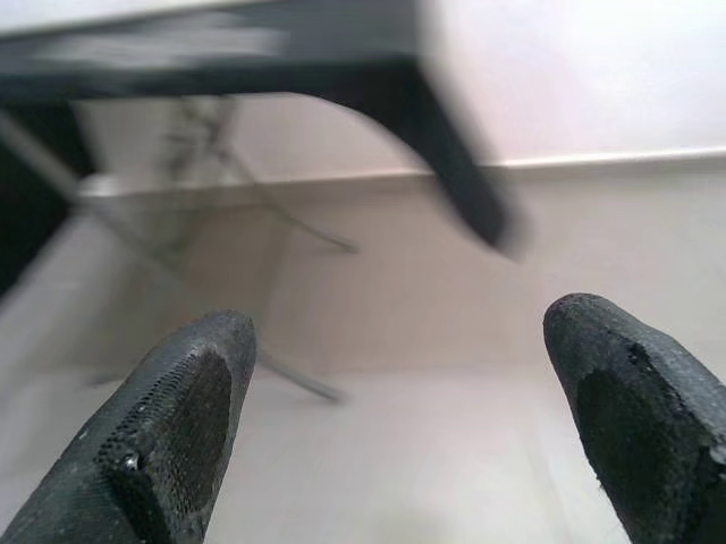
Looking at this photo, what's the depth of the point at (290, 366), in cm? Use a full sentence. Relative to the camera, the point at (290, 366) sits at a depth of 88.6 cm.
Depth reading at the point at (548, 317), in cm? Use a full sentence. Looking through the camera, the point at (548, 317) is about 10.2 cm away.
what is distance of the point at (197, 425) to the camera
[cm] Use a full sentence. By my estimate, the point at (197, 425) is 7.1 cm from the camera.
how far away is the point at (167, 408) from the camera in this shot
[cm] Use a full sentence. From where the picture was taken, the point at (167, 408) is about 6.4 cm away.
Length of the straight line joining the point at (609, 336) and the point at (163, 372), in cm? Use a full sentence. The 3D distance between the point at (609, 336) and the point at (163, 372) comes to 7.4 cm.
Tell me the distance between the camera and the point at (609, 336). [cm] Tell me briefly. The camera depth at the point at (609, 336) is 7.9 cm.
